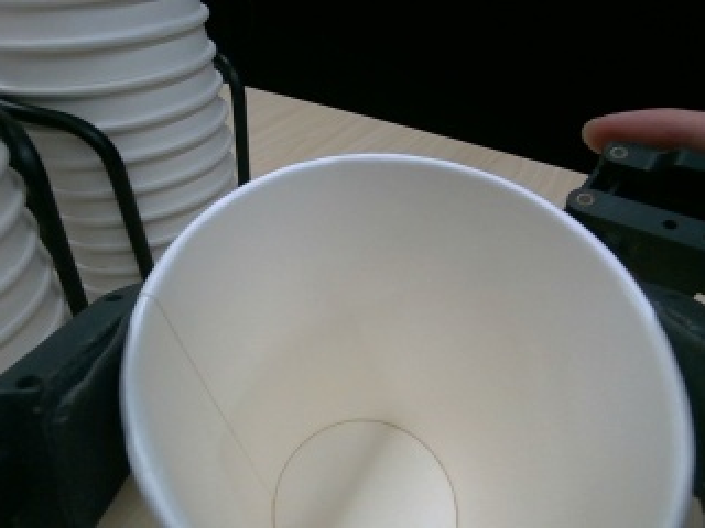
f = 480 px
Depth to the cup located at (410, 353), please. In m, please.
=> Looks like 0.126 meters.
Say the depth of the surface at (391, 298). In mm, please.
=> 115 millimeters or so.
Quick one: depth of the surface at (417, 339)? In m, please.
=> Somewhere near 0.122 meters.
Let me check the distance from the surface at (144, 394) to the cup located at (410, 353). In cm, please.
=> 7.3 centimeters
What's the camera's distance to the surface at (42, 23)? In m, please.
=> Somewhere near 0.147 meters.
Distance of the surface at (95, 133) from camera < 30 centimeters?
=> yes
